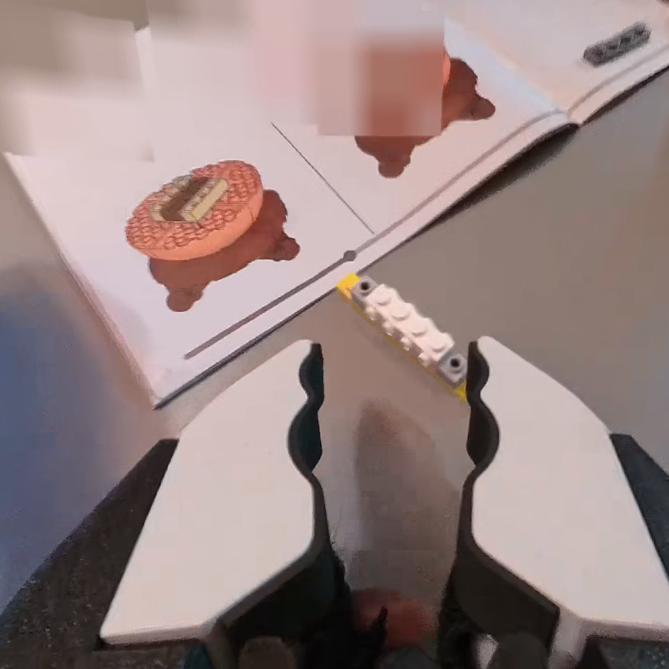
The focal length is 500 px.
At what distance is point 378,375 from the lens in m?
0.167

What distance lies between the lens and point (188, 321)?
0.187m

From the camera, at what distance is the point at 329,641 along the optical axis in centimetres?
13.4

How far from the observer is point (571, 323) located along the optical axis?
164 mm

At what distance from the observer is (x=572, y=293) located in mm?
170

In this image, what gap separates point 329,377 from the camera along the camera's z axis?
170 millimetres

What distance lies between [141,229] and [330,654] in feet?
0.546

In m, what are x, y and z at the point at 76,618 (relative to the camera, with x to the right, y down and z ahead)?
(-0.032, 0.037, 0.065)

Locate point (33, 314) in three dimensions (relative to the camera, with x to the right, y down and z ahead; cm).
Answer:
(-10.8, -0.6, 19.9)

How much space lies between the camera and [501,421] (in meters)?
0.091

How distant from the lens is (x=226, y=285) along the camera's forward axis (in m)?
0.192

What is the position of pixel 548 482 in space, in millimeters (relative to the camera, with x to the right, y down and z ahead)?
(36, 24, 77)

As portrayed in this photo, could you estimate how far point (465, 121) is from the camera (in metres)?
0.203
